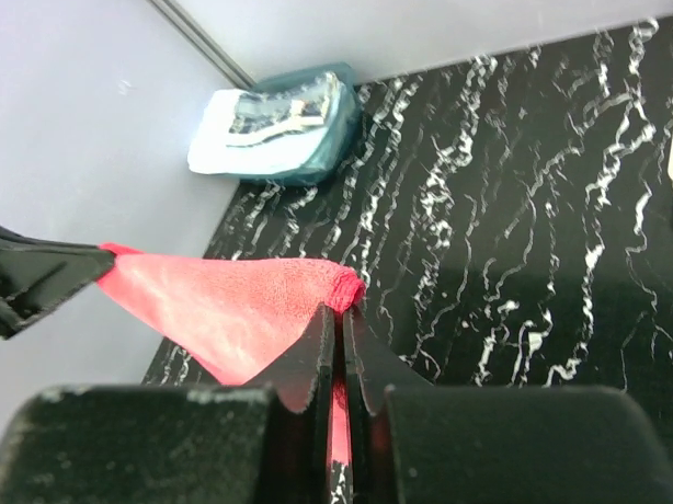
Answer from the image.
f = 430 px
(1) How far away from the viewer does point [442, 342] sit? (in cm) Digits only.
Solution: 50.4
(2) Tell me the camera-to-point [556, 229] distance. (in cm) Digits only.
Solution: 48.6
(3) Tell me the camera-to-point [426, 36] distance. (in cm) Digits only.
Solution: 70.1
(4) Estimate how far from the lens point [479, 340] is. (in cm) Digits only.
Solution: 48.0
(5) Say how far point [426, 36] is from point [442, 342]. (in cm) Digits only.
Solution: 50.1
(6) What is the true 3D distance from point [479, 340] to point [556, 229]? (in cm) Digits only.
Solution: 15.5
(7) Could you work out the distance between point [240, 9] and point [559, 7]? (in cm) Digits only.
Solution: 53.9
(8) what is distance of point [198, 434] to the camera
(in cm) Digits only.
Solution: 3.2
